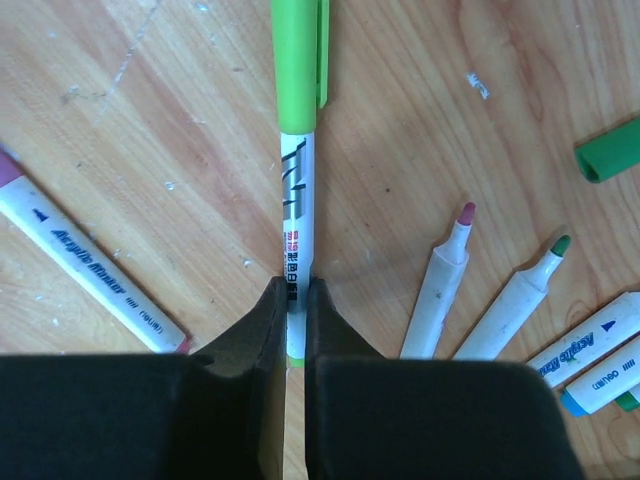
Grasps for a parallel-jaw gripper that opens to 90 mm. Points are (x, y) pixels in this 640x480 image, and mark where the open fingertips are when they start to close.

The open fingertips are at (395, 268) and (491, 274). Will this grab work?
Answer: Yes

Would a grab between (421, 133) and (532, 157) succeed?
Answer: No

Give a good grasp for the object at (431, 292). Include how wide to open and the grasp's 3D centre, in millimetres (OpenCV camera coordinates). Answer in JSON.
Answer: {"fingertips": [[392, 278], [479, 289]], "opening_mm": 34, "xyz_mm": [45, 18, 148]}

